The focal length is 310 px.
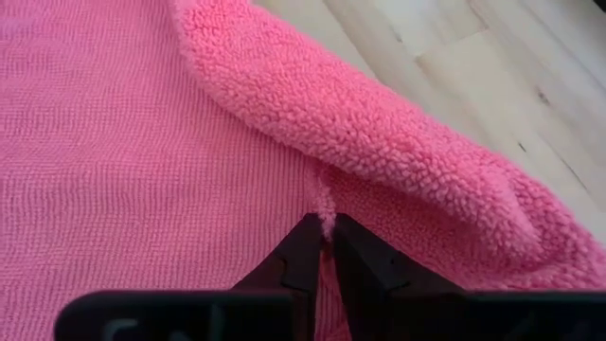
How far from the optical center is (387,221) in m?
0.108

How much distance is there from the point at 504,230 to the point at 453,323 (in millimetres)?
62

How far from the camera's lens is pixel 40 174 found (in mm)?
114

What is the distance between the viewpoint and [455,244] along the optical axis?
99 millimetres

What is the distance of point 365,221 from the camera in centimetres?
11.0

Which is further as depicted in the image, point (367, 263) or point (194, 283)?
point (194, 283)

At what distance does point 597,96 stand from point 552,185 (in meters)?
0.055

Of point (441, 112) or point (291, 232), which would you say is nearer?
point (291, 232)

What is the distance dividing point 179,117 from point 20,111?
64 millimetres

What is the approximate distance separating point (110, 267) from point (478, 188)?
0.124 metres

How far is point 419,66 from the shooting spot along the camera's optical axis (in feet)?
0.475

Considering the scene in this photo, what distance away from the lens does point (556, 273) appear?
87 millimetres

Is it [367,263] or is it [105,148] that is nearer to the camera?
[367,263]

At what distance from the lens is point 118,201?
0.113 metres

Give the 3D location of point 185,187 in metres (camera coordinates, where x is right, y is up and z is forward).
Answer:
(-0.044, -0.006, 0.116)

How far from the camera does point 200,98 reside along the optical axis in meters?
0.127

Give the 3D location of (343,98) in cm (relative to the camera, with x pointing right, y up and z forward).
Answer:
(1.4, 2.6, 10.7)

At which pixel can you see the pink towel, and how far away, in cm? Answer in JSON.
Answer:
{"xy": [142, 142], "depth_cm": 12.1}
